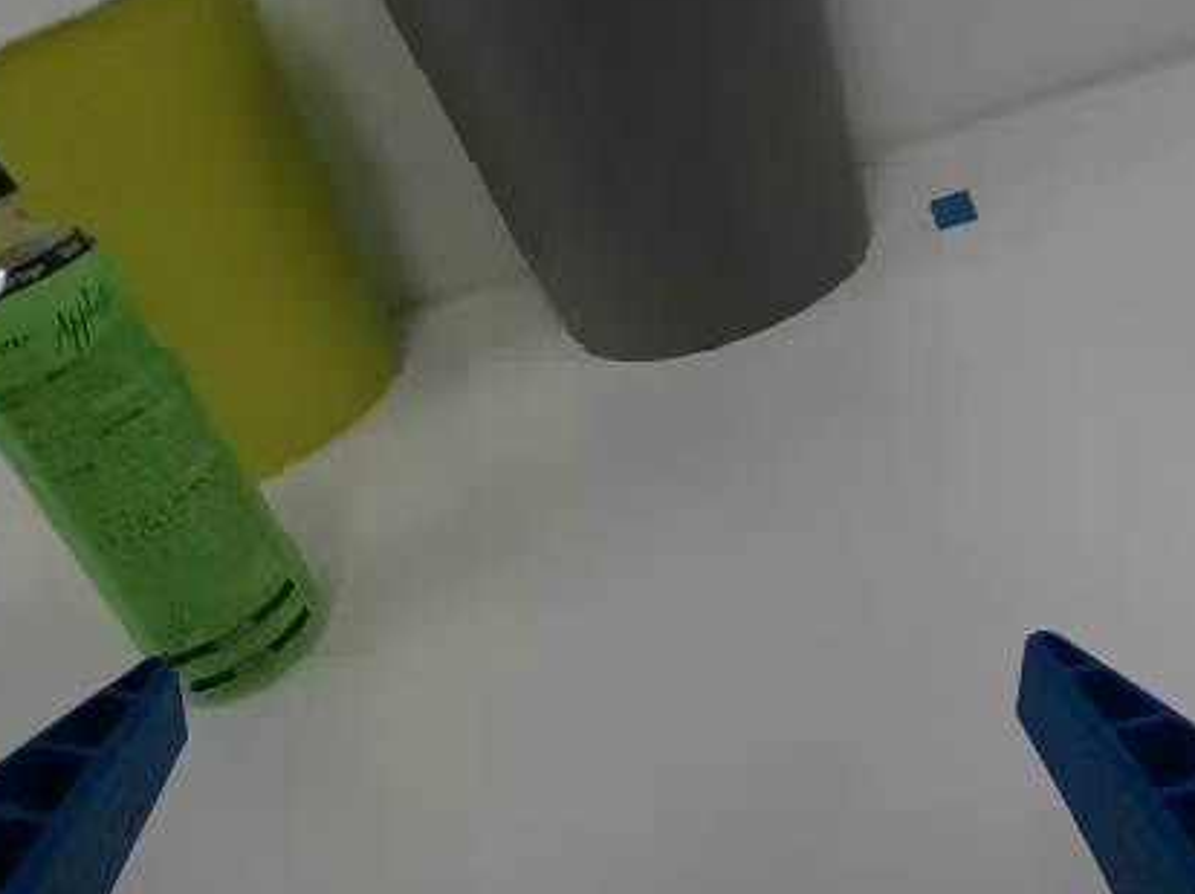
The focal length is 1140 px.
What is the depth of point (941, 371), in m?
0.423
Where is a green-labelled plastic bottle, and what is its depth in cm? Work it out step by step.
Location: (56, 357)
Endpoints: (14, 467), (176, 360)
Size in the image = sqrt((176 - 14)^2 + (467 - 360)^2) = 194 px
Actual size: about 5.9 cm
Distance from the camera = focal length * actual size / size in the image = 1140 * 5.9 / 194 = 34.7 cm
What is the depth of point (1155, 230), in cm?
45.7
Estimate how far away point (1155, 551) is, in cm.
30.5
